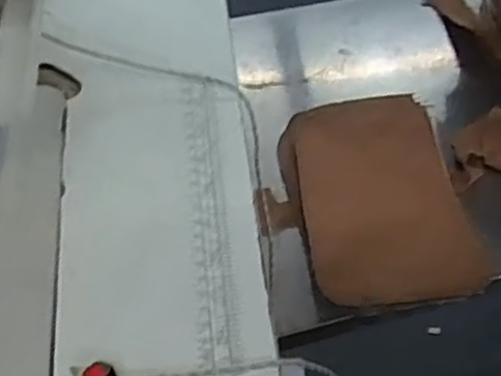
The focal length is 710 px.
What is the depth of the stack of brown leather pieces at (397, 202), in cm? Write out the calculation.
Endpoints: (346, 101), (409, 305)
Actual span ≈ 21.3 cm
Span in the image = √((409 − 346)² + (305 − 101)²) = 214 px
Depth = focal length × actual span / span in the image = 710 × 21.3 / 214 = 70.7 cm
